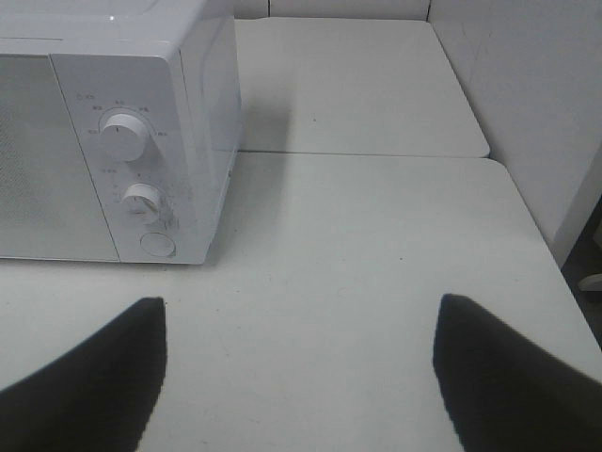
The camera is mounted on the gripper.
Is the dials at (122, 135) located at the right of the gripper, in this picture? No.
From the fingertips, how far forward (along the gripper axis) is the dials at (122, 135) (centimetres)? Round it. 29 centimetres.
